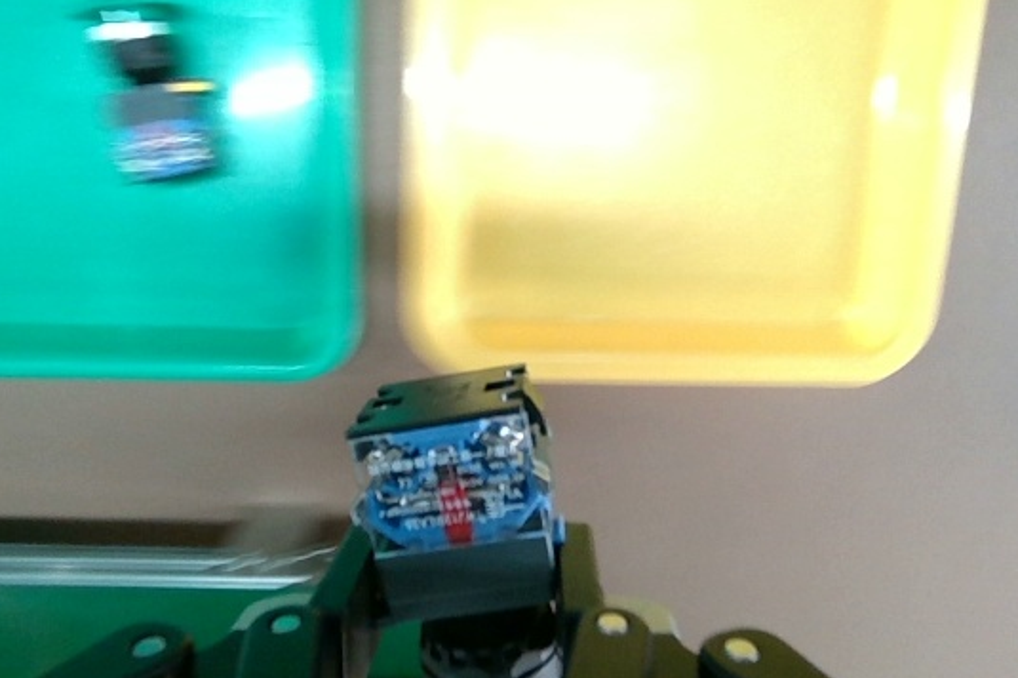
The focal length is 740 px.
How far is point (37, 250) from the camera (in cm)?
34.9
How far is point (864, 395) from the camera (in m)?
0.41
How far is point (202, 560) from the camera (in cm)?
33.3
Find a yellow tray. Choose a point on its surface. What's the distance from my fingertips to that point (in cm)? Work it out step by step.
Where the fingertips would meet: pixel (473, 568), depth ≈ 16.4 cm
Yellow tray: pixel (693, 54), depth ≈ 36.3 cm
Forward = object depth - fingertip depth = 36.3 - 16.4 = 19.9 cm
Right of the fingertips ≈ 9.5 cm
Down from the fingertips ≈ -18.1 cm
Distance = sqrt(forward^2 + right^2 + down^2) = sqrt(19.9^2 + 9.5^2 + (-18.1)^2) = 28.5 cm
